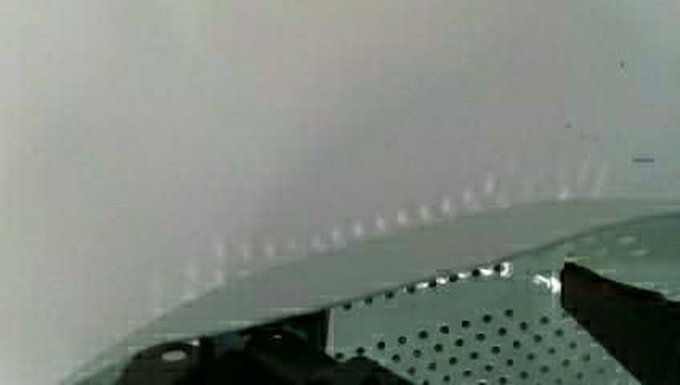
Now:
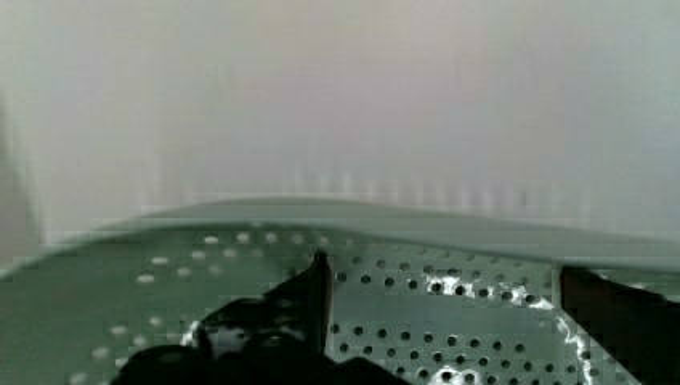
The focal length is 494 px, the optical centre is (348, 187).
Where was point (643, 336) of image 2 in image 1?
on the gripper
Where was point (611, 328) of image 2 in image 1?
on the gripper
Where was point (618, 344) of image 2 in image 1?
on the gripper
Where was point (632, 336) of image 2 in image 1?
on the gripper
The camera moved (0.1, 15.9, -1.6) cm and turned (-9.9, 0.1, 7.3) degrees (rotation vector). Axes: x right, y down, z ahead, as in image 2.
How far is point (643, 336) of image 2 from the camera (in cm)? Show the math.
In image 1: it moves with the camera, so can't triangulate
Depth by eye ≈ 12.6 cm
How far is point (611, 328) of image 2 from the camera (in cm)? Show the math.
In image 1: it moves with the camera, so can't triangulate
Depth by eye ≈ 14.2 cm
